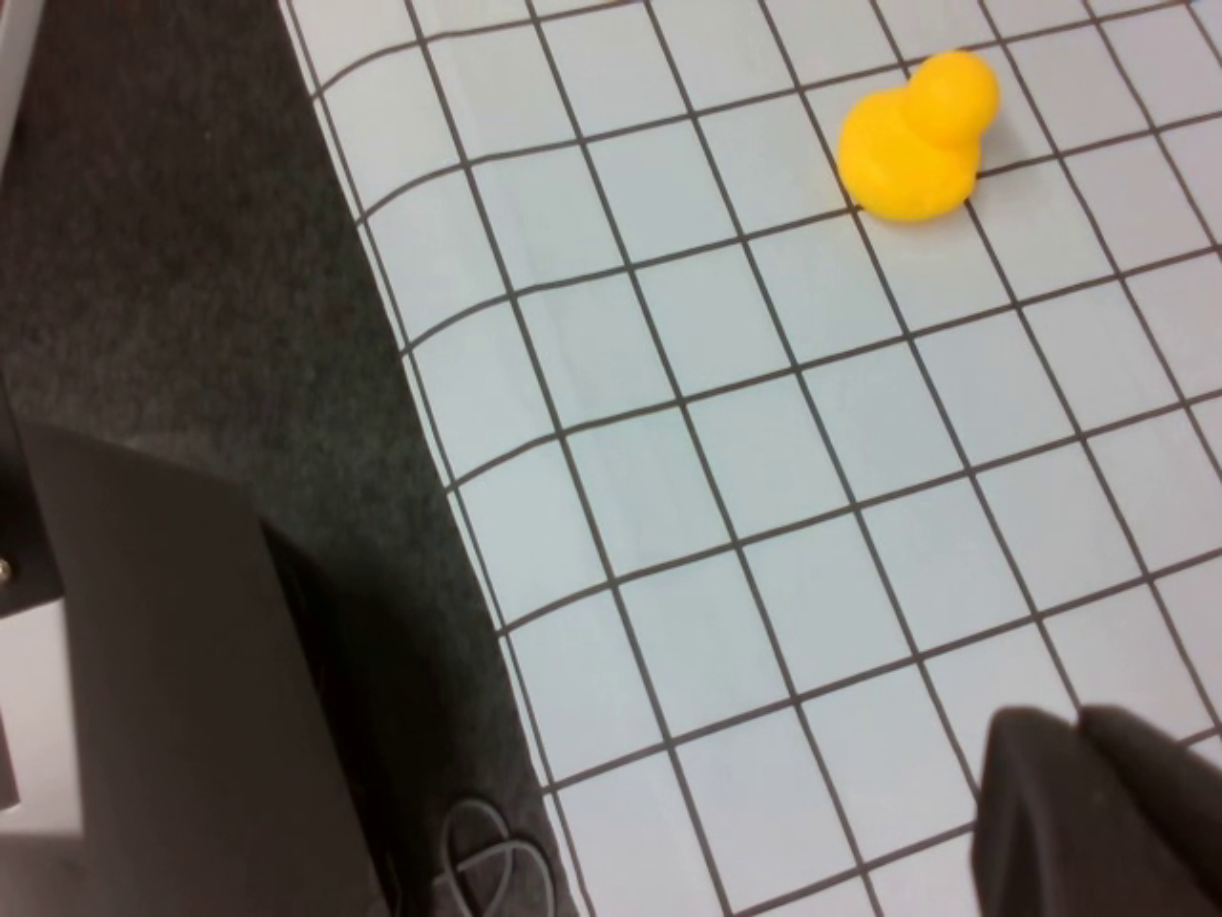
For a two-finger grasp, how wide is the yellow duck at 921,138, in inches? Roughly 1.8 inches.
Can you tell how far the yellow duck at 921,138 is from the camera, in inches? Its depth is about 14.8 inches.
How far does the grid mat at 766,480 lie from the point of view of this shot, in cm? 36.2 centimetres or so.
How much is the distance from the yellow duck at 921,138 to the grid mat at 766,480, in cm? Estimated: 12.3 centimetres.
